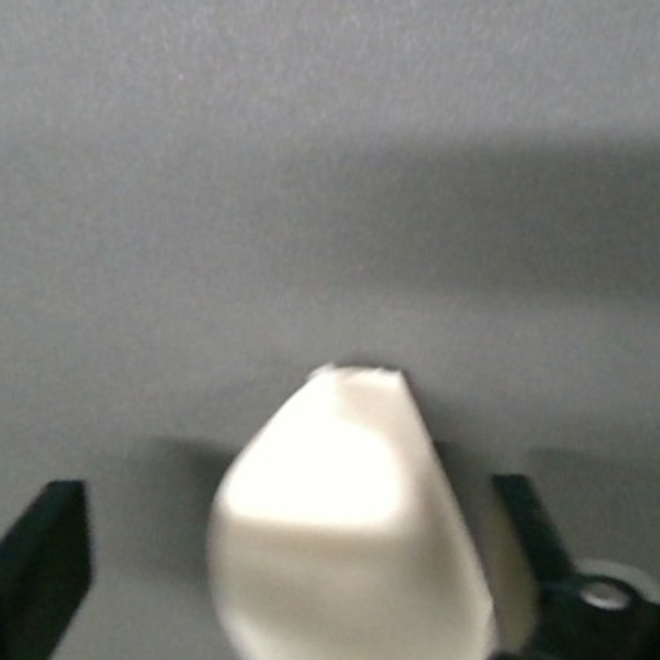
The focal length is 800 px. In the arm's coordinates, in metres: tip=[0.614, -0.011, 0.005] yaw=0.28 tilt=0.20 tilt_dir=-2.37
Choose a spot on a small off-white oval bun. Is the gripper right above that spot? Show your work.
Small off-white oval bun: pixel (350, 593)
Where the gripper would land: (291, 538)
Error right in the picture ≈ 0.017 m
Error up in the picture ≈ 0.008 m (measured in the arm's xy plane; from this camera angle, the point appears below the landing spot)
Picture right, in the arm's axes = (cos(yaw), sin(yaw)) = (cos(0.28), sin(0.28)) = (0.961, 0.276)
Picture up, in the arm's axes = (-sin(yaw), cos(yaw)) = (-0.276, 0.961)
Move = error right × picture right + error up × picture up = 0.017 × (0.961, 0.276) + 0.008 × (-0.276, 0.961) = (0.014, 0.012) m
Goal = tip + move = (0.614, -0.011) + (0.014, 0.012) = (0.628, 0.001) m
Distance to move = √(0.014² + 0.012²) = 0.018 m
Lined up (within 0.02 m)? 0.018 < 0.02, so yes
